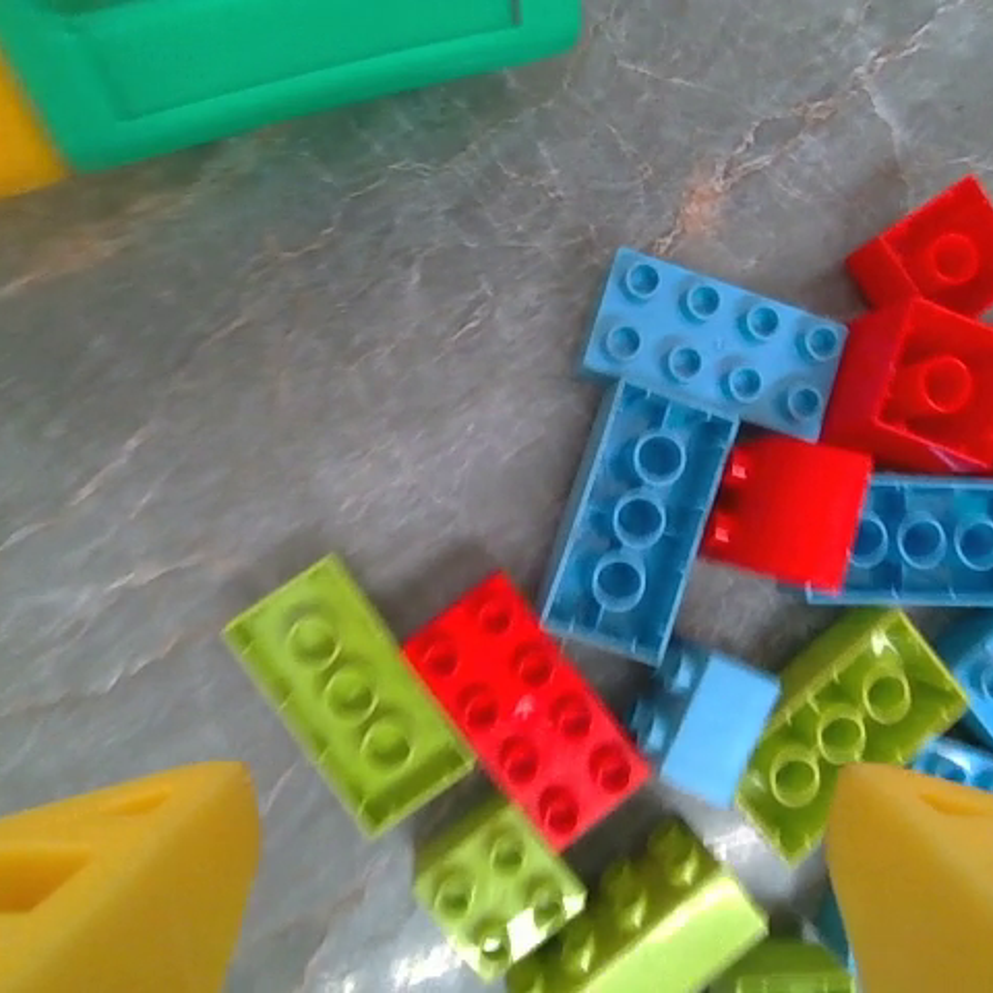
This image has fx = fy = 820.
If the camera were level and pointing due north, would the light blue lego at 698,723 be toward the west or east? east
From the camera's view, would pushing the lime green lego at 317,650 on its left side make it slide toward the lime green brick at 667,921? yes
If the lime green lego at 317,650 and the light blue lego at 698,723 were swept leftward together in the camera's view, which of the lime green lego at 317,650 or the light blue lego at 698,723 would be at the back, liable to be bumped from behind? the light blue lego
